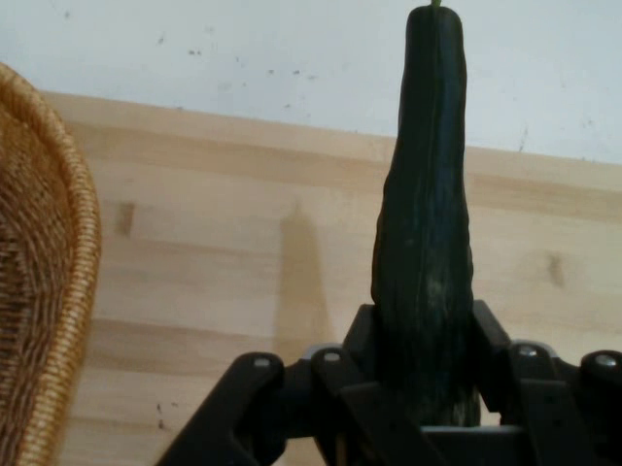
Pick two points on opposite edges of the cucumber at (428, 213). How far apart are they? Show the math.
Actual span ~ 2.6 cm
Edge pixels: (379, 216), (467, 212)
Apparent span = sqrt((467 - 379)**2 + (216 - 212)**2) = 88 px
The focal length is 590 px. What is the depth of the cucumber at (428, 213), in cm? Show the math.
Depth = focal length * actual span / apparent span = 590 * 2.6 / 88 = 17.4 cm
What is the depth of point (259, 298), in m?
0.322
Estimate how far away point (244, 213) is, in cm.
34.5
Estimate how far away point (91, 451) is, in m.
0.279
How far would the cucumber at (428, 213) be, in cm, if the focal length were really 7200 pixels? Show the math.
Depth = focal length * actual span / apparent span = 7200 * 2.6 / 88 = 212.7 cm
